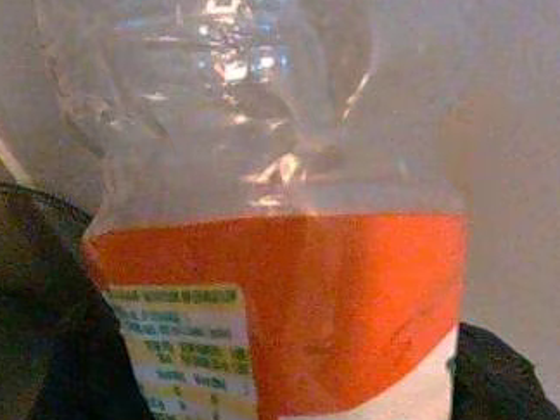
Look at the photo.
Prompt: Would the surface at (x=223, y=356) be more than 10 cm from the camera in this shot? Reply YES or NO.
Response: NO

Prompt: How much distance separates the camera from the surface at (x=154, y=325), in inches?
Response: 2.5 in

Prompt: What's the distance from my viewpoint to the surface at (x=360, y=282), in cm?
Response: 5.8 cm

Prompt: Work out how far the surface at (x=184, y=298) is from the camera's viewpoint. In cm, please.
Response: 6.0 cm

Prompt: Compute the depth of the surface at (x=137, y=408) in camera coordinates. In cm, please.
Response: 6.6 cm

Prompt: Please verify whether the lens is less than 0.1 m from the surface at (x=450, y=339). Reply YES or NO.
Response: YES

